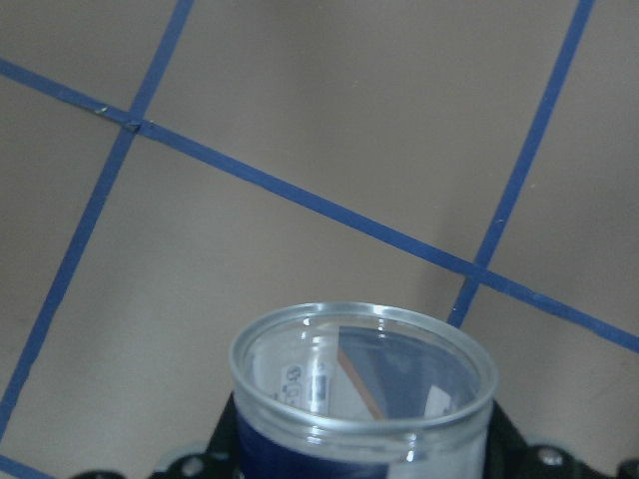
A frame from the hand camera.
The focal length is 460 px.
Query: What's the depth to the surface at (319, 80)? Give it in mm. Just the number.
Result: 298
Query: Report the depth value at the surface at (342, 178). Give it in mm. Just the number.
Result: 300
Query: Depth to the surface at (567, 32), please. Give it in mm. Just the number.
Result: 301
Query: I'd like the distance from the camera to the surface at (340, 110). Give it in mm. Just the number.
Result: 299
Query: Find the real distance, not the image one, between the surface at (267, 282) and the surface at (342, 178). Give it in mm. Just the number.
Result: 84
